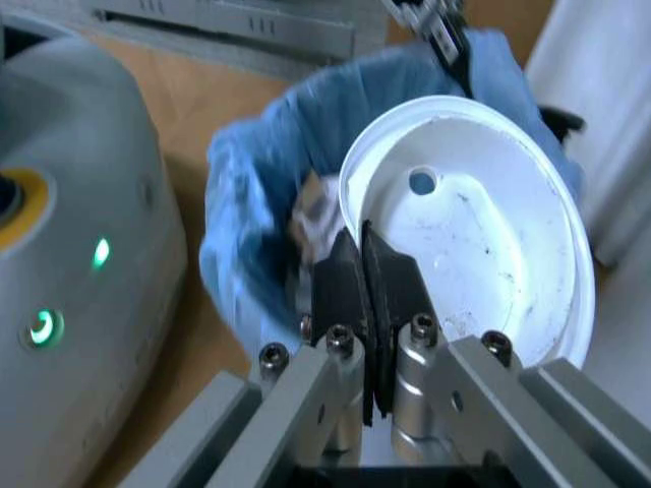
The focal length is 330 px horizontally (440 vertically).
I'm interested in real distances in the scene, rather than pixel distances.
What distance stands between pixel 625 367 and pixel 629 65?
1.133ft

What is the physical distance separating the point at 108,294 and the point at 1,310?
8.4cm

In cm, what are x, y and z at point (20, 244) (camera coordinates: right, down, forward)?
(-24.6, -0.1, 26.1)

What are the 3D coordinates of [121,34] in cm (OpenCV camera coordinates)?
(-60.3, -47.1, 95.7)

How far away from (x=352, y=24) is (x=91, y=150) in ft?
2.270

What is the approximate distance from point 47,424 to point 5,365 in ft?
0.204

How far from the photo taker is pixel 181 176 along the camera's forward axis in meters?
0.666

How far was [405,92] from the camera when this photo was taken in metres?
0.305

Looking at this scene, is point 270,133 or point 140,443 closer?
point 270,133

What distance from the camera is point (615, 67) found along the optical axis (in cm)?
46.7

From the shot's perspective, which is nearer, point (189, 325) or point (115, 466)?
point (115, 466)

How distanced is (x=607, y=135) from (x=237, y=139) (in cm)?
54.8

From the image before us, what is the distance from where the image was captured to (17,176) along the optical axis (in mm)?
283

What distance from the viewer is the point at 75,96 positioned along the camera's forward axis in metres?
0.354

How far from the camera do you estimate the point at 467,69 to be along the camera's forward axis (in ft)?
0.916

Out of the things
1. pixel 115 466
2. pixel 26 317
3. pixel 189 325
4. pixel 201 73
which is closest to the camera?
pixel 26 317

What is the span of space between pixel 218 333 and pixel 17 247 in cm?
26.9

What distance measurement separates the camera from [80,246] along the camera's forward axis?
11.89 inches

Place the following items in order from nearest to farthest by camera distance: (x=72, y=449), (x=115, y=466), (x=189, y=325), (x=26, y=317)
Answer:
(x=26, y=317) < (x=72, y=449) < (x=115, y=466) < (x=189, y=325)

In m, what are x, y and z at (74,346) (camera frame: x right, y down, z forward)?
(-0.235, 0.070, 0.304)

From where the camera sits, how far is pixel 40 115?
0.324m

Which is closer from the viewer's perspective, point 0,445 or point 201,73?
point 0,445

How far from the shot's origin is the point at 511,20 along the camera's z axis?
2.117 feet
